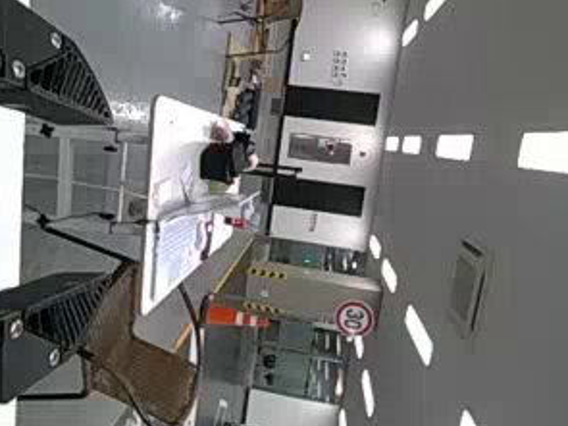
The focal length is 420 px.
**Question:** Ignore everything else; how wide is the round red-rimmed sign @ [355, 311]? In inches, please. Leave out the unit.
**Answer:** 18.1

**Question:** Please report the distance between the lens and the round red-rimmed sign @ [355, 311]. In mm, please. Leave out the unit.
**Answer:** 5057

